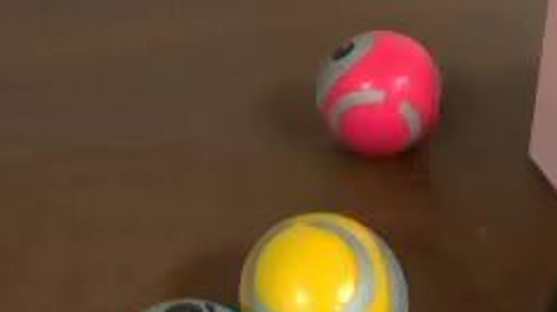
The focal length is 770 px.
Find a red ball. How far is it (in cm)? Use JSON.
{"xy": [381, 79], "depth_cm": 34.8}
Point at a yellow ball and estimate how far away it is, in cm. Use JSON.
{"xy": [322, 275], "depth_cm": 24.9}
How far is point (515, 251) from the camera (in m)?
0.313
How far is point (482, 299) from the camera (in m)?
0.296
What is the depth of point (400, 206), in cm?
34.4
